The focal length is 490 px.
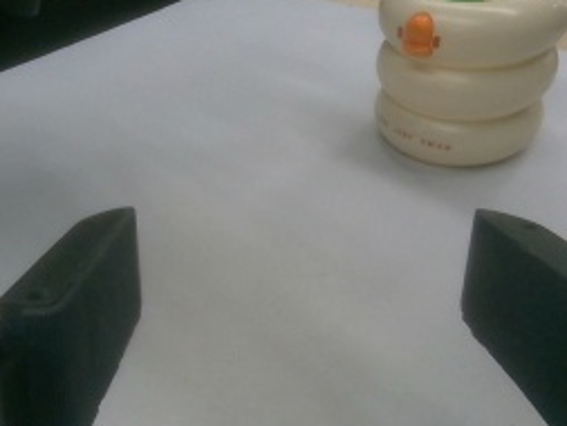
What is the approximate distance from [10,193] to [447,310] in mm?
285

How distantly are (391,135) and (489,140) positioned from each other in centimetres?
5.9

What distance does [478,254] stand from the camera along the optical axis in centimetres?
9.7

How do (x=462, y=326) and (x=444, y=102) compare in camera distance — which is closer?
(x=462, y=326)

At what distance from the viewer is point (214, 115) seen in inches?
14.97

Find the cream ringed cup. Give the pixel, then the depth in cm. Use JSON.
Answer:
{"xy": [469, 59], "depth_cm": 25.5}

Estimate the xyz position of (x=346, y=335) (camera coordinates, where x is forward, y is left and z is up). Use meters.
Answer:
(0.224, -0.028, -0.055)

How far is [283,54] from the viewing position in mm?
453

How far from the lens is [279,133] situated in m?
0.35

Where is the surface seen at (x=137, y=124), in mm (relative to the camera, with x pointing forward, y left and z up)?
(380, 116, 70)

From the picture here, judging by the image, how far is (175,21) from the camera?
542 mm

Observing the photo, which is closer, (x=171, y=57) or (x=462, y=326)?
(x=462, y=326)

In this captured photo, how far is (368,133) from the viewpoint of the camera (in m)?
0.34

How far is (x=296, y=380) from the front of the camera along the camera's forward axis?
0.21 m

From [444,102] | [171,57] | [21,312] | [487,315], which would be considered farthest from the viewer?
[171,57]

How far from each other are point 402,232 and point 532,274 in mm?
189

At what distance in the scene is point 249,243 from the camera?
0.27 meters

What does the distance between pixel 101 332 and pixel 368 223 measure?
0.21 metres
